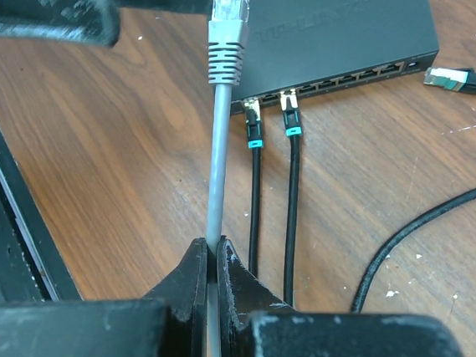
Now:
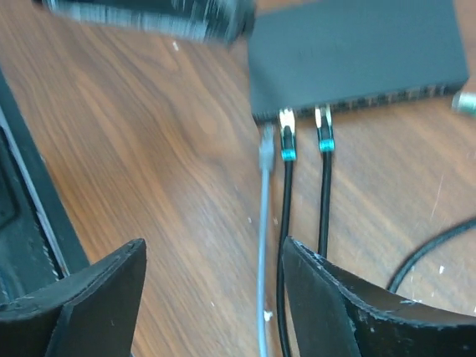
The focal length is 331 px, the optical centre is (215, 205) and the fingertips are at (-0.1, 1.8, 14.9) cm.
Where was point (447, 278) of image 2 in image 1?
[425, 266]
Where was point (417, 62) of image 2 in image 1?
[383, 37]
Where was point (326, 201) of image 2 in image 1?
[294, 190]
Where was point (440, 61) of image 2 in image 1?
[408, 35]
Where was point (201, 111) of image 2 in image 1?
[168, 105]
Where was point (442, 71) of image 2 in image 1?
[410, 46]
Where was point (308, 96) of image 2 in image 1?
[273, 83]
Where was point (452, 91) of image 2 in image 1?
[423, 67]
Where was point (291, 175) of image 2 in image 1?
[259, 165]
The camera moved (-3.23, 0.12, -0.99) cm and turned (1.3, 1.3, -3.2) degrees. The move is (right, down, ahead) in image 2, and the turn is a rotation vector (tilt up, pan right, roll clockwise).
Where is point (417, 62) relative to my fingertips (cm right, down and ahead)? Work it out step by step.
Same point in image 1: (383, 37)
Lens distortion: small
Corrected for the turn = (383, 37) rotated by (-1.3, -1.3, 3.2) degrees = (381, 57)
Shift in x = 381 - 417 = -36 px
Pixels from centre = 381 - 215 = 166 px
Depth = (focal length * move right - pixels from centre * move ahead) / shift = (331 * (-3.23) - 166 * (-0.99)) / (-36) = (-1069.13 - (-164.34)) / (-36) = -904.79 / (-36) = 25.1 cm
Right of the camera ≈ 15.5 cm
Down from the camera ≈ -11.1 cm
From the fingertips = (right, down, depth) - fingertips = (15.5, -11.1, 25.1) - (-0.1, 1.8, 14.9) = (15.6, -12.9, 10.2) cm
Is that point where the fingertips would close? no
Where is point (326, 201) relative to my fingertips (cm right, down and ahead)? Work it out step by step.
Same point in image 1: (294, 190)
Lens distortion: small
Corrected for the turn = (294, 190) rotated by (-1.3, -1.3, 3.2) degrees = (287, 202)
Shift in x = 287 - 326 = -39 px
Pixels from centre = 287 - 215 = 72 px
Depth = (focal length * move right - pixels from centre * move ahead) / shift = (331 * (-3.23) - 72 * (-0.99)) / (-39) = (-1069.13 - (-71.28)) / (-39) = -997.85 / (-39) = 25.6 cm
Right of the camera = (x - centre x) * depth / focal length = (326 - 215) * 25.6 / 331 = 8.6 cm
Down from the camera = (y - centre y) * depth / focal length = (201 - 205) * 25.6 / 331 = -0.3 cm
From the fingertips = (right, down, depth) - fingertips = (8.6, -0.3, 25.6) - (-0.1, 1.8, 14.9) = (8.7, -2.1, 10.7) cm
Is that point where the fingertips would close? no
